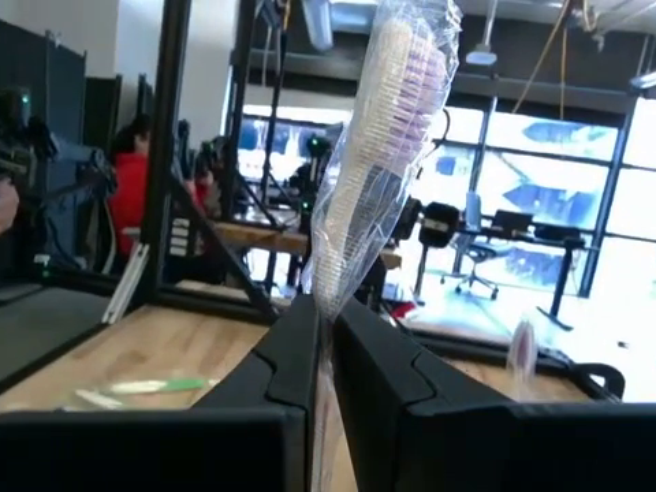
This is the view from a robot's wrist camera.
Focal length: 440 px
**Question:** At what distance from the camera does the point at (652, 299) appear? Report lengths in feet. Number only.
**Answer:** 13.9

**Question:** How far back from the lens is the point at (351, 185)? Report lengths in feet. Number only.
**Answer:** 0.4

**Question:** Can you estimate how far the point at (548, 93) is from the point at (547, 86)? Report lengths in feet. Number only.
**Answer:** 0.2

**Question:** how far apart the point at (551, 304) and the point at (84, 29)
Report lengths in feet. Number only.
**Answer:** 15.2

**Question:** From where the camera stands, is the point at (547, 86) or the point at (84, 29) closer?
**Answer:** point at (84, 29)

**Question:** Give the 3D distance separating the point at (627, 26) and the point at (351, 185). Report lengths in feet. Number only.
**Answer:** 16.3

